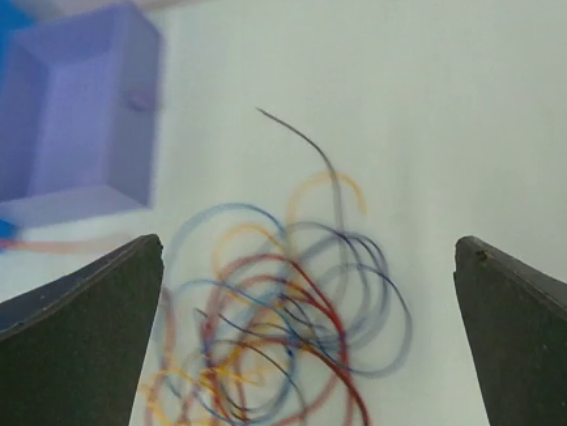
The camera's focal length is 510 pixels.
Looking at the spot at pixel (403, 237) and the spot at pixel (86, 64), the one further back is the spot at pixel (86, 64).
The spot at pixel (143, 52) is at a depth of 22 inches.
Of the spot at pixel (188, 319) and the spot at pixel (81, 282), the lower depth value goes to the spot at pixel (81, 282).
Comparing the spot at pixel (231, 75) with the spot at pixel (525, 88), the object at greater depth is the spot at pixel (231, 75).
